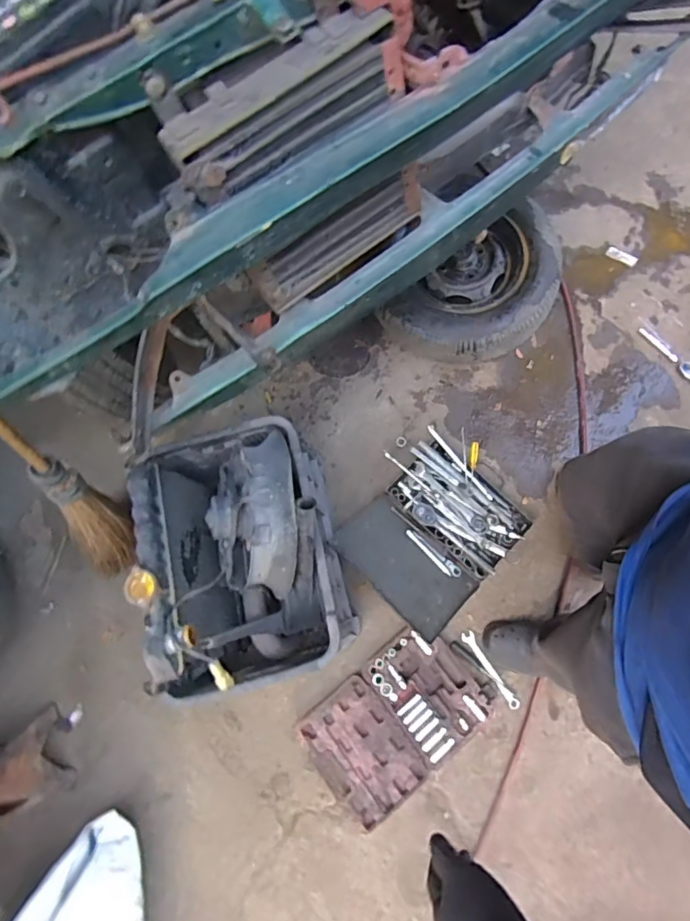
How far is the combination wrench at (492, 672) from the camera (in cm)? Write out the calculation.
Edge pixels: (464, 632), (516, 710)
Actual span parallel to the image plane ≈ 22.3 cm
Span in pixels = √((516 - 464)² + (710 - 632)²) = 94 px
Focal length ≈ 520 px
Distance from the camera = focal length × actual span / span in pixels = 520 × 22.3 / 94 = 123.4 cm
